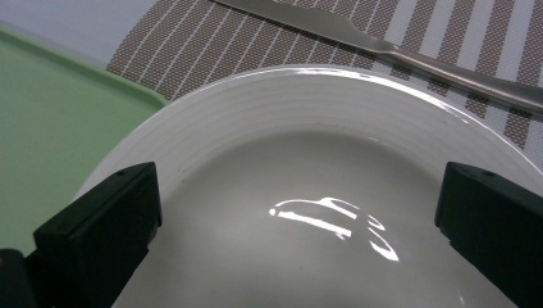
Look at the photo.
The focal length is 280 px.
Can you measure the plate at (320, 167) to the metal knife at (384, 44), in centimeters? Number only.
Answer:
9.3
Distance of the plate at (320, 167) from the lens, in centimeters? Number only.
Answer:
13.5
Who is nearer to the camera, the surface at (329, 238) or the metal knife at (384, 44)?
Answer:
surface at (329, 238)
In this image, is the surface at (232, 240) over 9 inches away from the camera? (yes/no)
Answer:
no
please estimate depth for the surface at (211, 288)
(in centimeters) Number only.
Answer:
12.5
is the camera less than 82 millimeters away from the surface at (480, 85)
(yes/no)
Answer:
no
